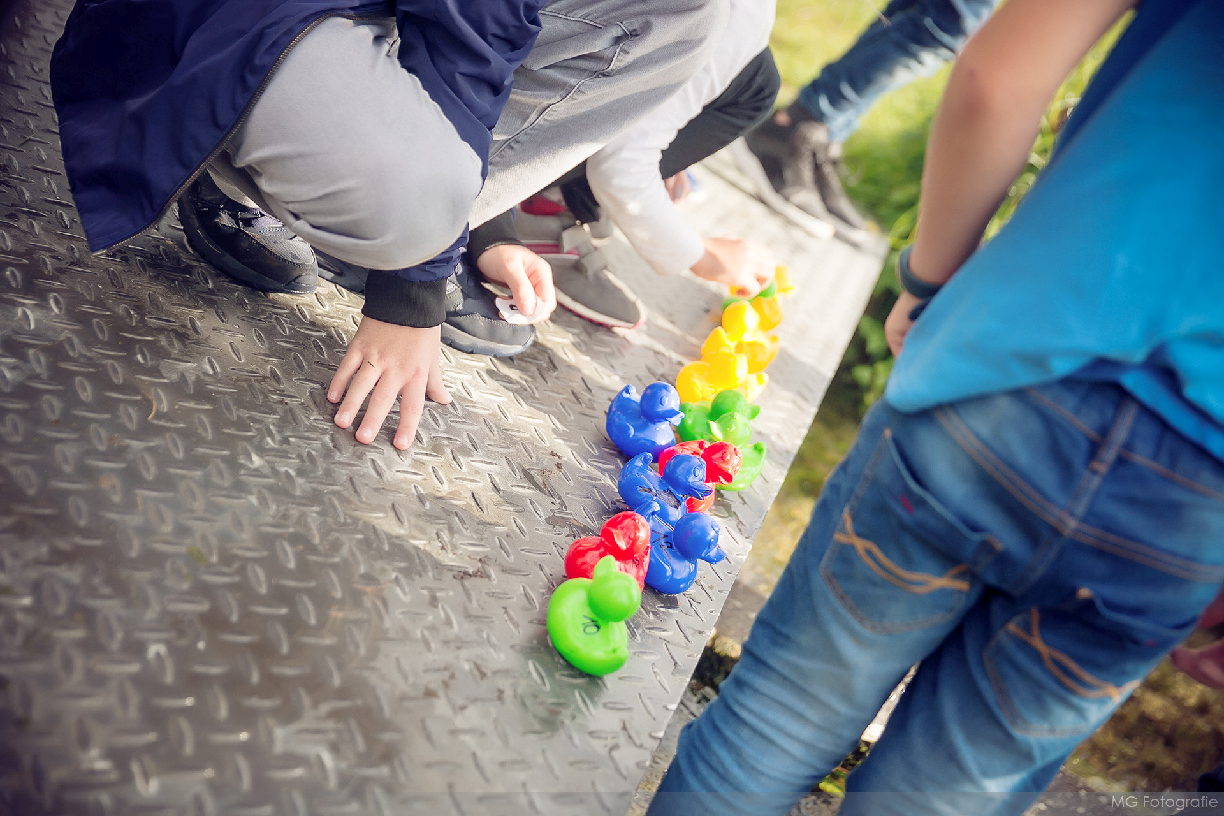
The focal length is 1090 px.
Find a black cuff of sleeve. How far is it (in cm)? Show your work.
Pixel: (405, 300)
Endpoints: (366, 294), (444, 307)
Span in pixels = √((444 − 366)² + (307 − 294)²) = 79 px
True span ≈ 6.6 cm
Depth = focal length × true span / span in pixels = 1090 × 6.6 / 79 = 91.1 cm
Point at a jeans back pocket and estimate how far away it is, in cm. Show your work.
Pixel: (1071, 664)
Endpoints: (995, 692), (1191, 623)
Span in pixels = √((1191 − 995)² + (692 − 623)²) = 208 px
True span ≈ 12.3 cm
Depth = focal length × true span / span in pixels = 1090 × 12.3 / 208 = 64.5 cm
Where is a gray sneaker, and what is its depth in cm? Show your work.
Pixel: (459, 306)
Endpoints: (320, 259), (533, 340)
Span in pixels = √((533 − 320)² + (340 − 259)²) = 228 px
True span ≈ 22.1 cm
Depth = focal length × true span / span in pixels = 1090 × 22.1 / 228 = 105.7 cm
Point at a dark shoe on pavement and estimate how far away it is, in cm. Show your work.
Pixel: (245, 241)
Endpoints: (180, 198), (313, 287)
Span in pixels = √((313 − 180)² + (287 − 198)²) = 160 px
True span ≈ 14.5 cm
Depth = focal length × true span / span in pixels = 1090 × 14.5 / 160 = 98.8 cm
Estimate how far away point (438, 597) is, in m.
0.819
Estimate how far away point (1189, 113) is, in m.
0.603
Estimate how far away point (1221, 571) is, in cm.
62.0
